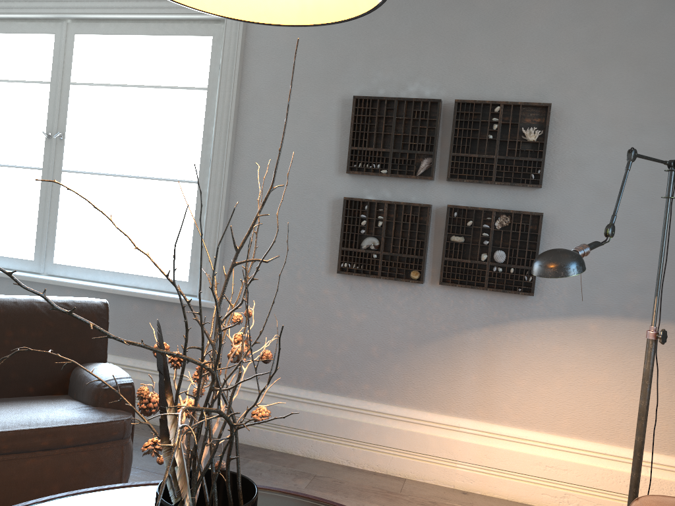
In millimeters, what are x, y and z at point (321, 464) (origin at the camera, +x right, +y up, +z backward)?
(-86, -1155, -3129)

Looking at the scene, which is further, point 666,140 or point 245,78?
point 245,78

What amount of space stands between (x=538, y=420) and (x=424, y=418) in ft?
1.87

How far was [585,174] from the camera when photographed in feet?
9.47

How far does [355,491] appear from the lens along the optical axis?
284 centimetres

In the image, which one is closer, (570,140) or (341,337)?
(570,140)

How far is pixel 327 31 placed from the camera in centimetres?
324

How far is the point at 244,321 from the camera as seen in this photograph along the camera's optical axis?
132 inches

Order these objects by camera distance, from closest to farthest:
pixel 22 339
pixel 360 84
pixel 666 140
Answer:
pixel 22 339 → pixel 666 140 → pixel 360 84

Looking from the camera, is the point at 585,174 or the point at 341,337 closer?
the point at 585,174

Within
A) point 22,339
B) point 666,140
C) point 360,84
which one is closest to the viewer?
point 22,339

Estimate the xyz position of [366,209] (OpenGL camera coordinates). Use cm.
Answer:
(15, 21, -310)

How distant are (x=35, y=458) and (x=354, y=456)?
1636 mm

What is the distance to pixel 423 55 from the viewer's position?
3.10 m

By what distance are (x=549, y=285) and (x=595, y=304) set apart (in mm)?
231

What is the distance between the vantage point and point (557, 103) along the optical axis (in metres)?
2.92

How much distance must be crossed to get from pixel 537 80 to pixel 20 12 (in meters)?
3.23

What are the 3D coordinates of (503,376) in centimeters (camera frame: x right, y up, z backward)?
(85, -65, -298)

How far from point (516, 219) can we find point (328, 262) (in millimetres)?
1018

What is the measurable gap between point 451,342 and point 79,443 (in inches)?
71.1

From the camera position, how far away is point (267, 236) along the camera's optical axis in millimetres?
3327

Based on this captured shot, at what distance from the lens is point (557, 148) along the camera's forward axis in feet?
9.58

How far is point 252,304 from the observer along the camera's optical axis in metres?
3.35
